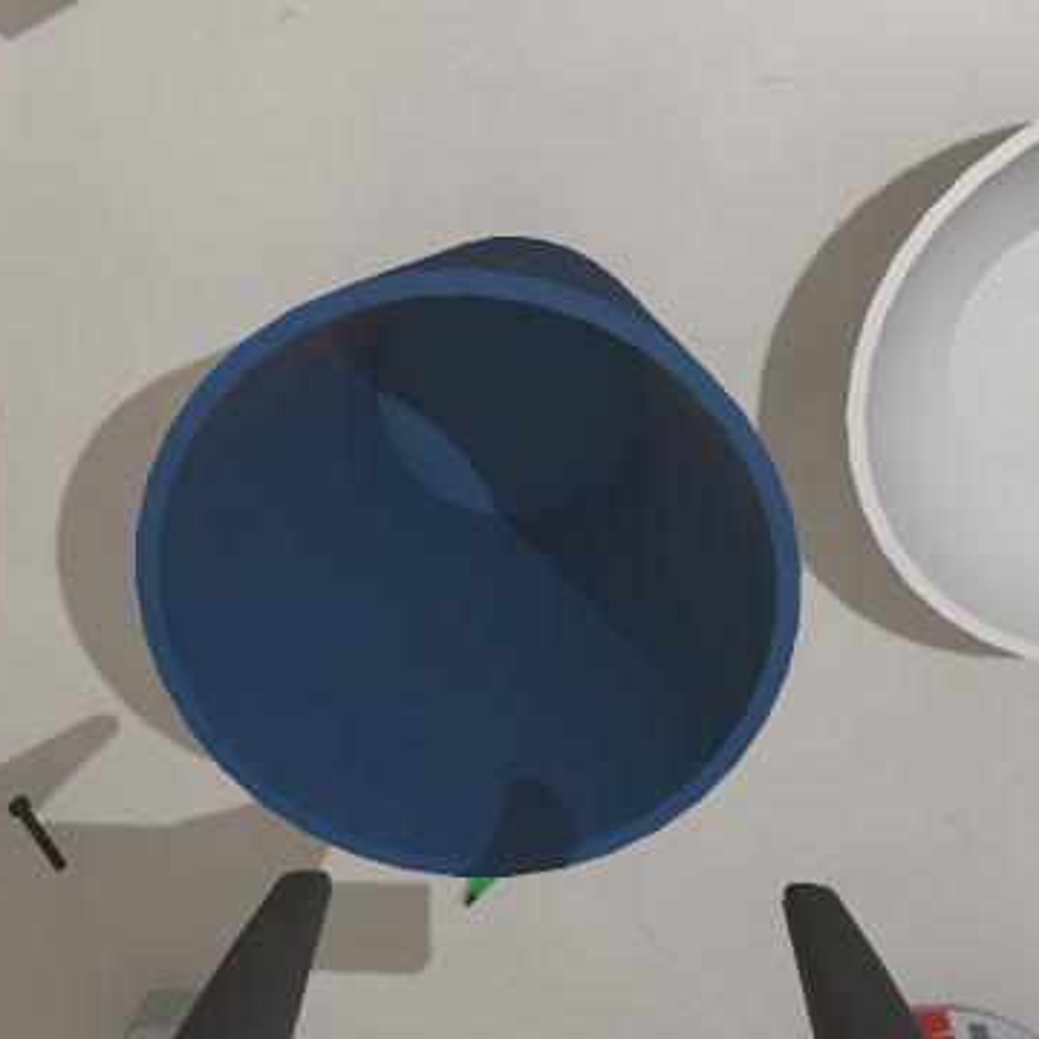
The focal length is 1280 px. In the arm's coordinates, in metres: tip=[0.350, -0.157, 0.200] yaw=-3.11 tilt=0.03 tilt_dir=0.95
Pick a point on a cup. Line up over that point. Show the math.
Cup: at (468, 567)
Where the gripper would land: (576, 422)
Offset right in the image ≈ -0.021 m
Offset up in the image ≈ -0.022 m
Image right, in the arm's axes = (cos(yaw), sin(yaw)) = (cos(-3.11), sin(-3.11)) = (-1.000, -0.032)
Image up, in the arm's axes = (-sin(yaw), cos(yaw)) = (0.032, -1.000)
Move = offset right × image right + offset up × image up = -0.021 × (-1.000, -0.032) + (-0.022) × (0.032, -1.000) = (0.020, 0.023) m
Target = tip + move = (0.350, -0.157) + (0.020, 0.023) = (0.370, -0.134) m
Length of the move = √(0.020² + 0.023²) = 0.030 m
Lined up before moving (within 0.02 m)? 0.030 ≥ 0.02, so no
